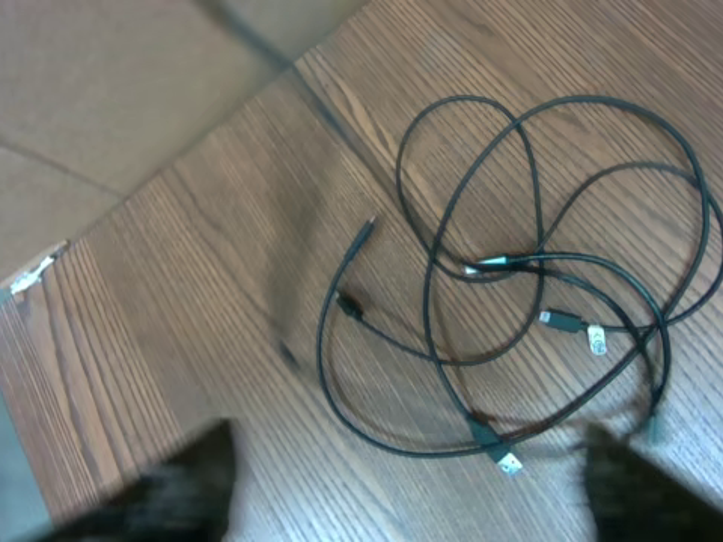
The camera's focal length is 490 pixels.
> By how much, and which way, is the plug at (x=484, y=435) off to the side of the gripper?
For the plug at (x=484, y=435): 50mm right.
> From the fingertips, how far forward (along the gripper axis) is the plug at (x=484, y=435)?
About 188mm, forward only.
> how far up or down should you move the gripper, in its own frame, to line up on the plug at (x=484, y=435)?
Move 183mm down.
